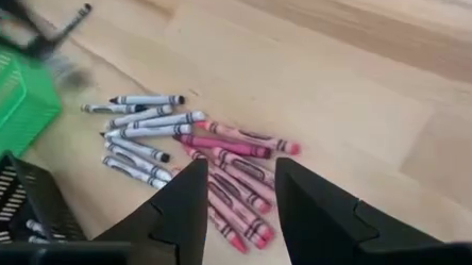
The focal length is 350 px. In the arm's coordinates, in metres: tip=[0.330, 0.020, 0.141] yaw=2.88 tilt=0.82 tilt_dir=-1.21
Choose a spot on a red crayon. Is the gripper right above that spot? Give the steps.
Red crayon: at (247, 150)
Spot straight below the gripper: (346, 192)
Gap right in the image ≈ -0.067 m
Gap up in the image ≈ 0.032 m
Image right, in the arm's axes = (cos(yaw), sin(yaw)) = (cos(2.88), sin(2.88)) = (-0.966, 0.259)
Image up, in the arm's axes = (-sin(yaw), cos(yaw)) = (-0.259, -0.966)
Move = gap right × image right + gap up × image up = -0.067 × (-0.966, 0.259) + 0.032 × (-0.259, -0.966) = (0.056, -0.048) m
New position = tip + move = (0.330, 0.020) + (0.056, -0.048) = (0.386, -0.028) m
Length of the move = √(0.056² + (-0.048)²) = 0.074 m
Lined up (within 0.02 m)? 0.074 ≥ 0.02, so no
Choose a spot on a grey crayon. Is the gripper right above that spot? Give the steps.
Grey crayon: at (125, 99)
Spot straight below the gripper: (346, 192)
Gap right in the image ≈ -0.199 m
Gap up in the image ≈ 0.095 m
Image right, in the arm's axes = (cos(yaw), sin(yaw)) = (cos(2.88), sin(2.88)) = (-0.966, 0.259)
Image up, in the arm's axes = (-sin(yaw), cos(yaw)) = (-0.259, -0.966)
Move = gap right × image right + gap up × image up = -0.199 × (-0.966, 0.259) + 0.095 × (-0.259, -0.966) = (0.168, -0.143) m
New position = tip + move = (0.330, 0.020) + (0.168, -0.143) = (0.498, -0.123) m
Length of the move = √(0.168² + (-0.143)²) = 0.221 m
Lined up (within 0.02 m)? 0.221 ≥ 0.02, so no
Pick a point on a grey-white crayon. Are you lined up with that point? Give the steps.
Grey-white crayon: at (164, 110)
Spot straight below the gripper: (346, 192)
Gap right in the image ≈ -0.150 m
Gap up in the image ≈ 0.077 m
Image right, in the arm's axes = (cos(yaw), sin(yaw)) = (cos(2.88), sin(2.88)) = (-0.966, 0.259)
Image up, in the arm's axes = (-sin(yaw), cos(yaw)) = (-0.259, -0.966)
Move = gap right × image right + gap up × image up = -0.150 × (-0.966, 0.259) + 0.077 × (-0.259, -0.966) = (0.125, -0.113) m
New position = tip + move = (0.330, 0.020) + (0.125, -0.113) = (0.455, -0.093) m
Length of the move = √(0.125² + (-0.113)²) = 0.169 m
Lined up (within 0.02 m)? 0.169 ≥ 0.02, so no
